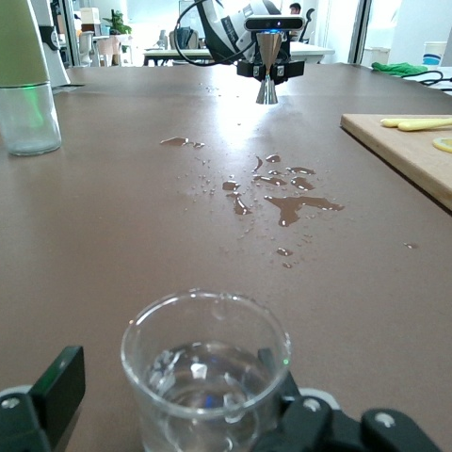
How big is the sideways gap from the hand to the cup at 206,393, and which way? Estimate: 1.4 centimetres to the right.
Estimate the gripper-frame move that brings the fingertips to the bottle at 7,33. Shift 20.2 centimetres to the left, 24.8 centimetres up and 27.2 centimetres forward.
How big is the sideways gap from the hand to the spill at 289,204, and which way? Estimate: 9.3 centimetres to the right.
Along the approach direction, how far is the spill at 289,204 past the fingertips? 16.8 centimetres ahead.
